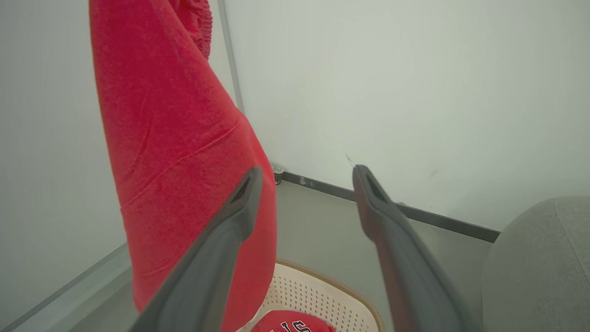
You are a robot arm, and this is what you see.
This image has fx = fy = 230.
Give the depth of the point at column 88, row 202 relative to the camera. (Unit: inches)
That's 22.5 inches.

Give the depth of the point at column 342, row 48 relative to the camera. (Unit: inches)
That's 25.3 inches.

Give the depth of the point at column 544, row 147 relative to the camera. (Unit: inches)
That's 20.1 inches.

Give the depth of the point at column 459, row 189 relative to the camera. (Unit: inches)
That's 26.3 inches.

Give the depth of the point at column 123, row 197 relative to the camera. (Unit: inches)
That's 5.3 inches.

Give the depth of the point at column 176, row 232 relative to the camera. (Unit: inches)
That's 5.8 inches.

